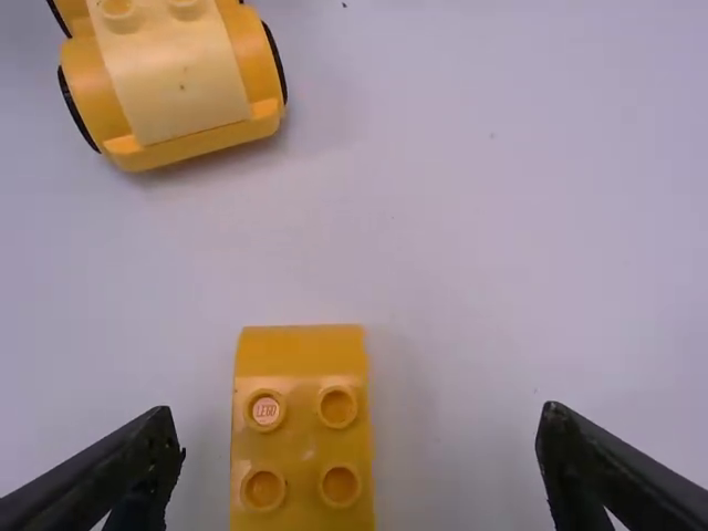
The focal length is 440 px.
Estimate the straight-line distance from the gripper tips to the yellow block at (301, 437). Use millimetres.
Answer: 13 millimetres
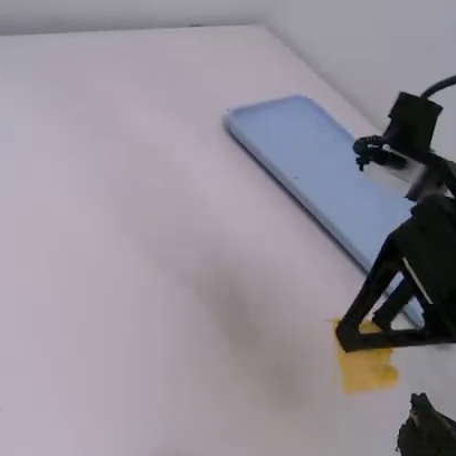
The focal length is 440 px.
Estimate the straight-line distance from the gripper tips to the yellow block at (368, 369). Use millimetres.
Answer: 210 millimetres
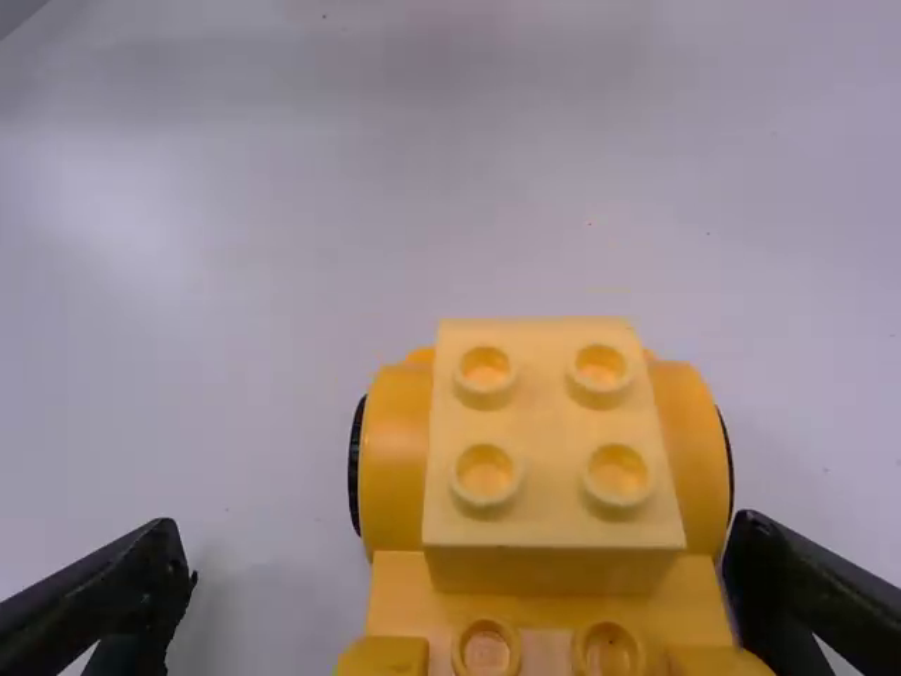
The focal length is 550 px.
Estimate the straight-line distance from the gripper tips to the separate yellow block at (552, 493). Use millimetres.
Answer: 32 millimetres
